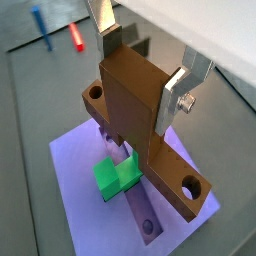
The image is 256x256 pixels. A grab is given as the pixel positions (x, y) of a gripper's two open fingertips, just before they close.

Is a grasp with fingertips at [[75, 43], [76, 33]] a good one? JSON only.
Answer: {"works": false, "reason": "too_narrow"}

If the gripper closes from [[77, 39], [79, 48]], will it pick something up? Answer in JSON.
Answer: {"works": false, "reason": "too_narrow"}

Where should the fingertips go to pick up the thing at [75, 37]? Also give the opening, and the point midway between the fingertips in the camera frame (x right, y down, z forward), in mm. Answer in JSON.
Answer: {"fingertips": [[70, 40], [81, 35]], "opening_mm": 40, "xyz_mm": [-162, -226, 516]}

